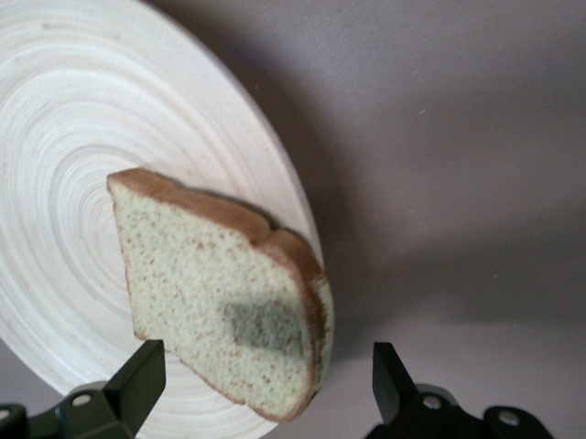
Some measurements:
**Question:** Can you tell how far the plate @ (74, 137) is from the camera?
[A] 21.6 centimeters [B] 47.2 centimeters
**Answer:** [A] 21.6 centimeters

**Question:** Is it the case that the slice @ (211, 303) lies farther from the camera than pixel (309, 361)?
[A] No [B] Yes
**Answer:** [B] Yes

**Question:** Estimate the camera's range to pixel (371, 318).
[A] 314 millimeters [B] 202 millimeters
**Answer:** [B] 202 millimeters

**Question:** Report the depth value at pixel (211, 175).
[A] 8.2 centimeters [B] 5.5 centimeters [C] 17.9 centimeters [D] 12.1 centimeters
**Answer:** [C] 17.9 centimeters

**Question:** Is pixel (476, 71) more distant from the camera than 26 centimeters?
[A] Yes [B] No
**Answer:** [B] No

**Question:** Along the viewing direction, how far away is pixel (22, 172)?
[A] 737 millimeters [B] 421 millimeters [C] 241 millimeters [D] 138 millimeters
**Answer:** [C] 241 millimeters

